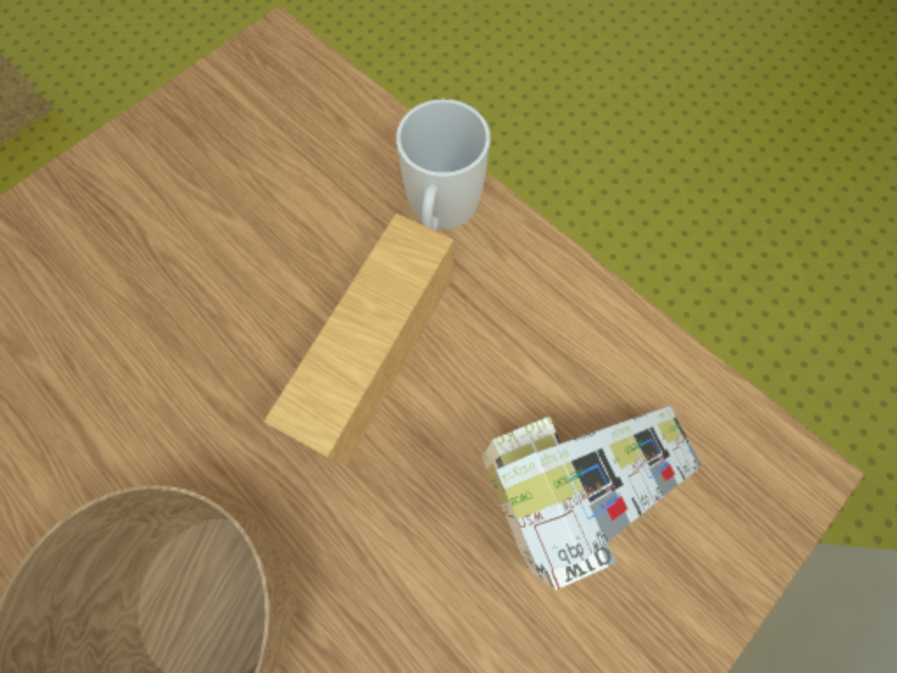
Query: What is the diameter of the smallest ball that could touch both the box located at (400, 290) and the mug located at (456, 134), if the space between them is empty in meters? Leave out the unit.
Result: 0.01
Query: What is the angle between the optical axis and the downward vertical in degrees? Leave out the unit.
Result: 19
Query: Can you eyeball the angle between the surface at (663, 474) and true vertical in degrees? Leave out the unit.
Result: 42
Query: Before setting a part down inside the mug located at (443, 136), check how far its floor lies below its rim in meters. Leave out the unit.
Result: 0.09
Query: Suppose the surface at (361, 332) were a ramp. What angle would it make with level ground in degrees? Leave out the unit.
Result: 0
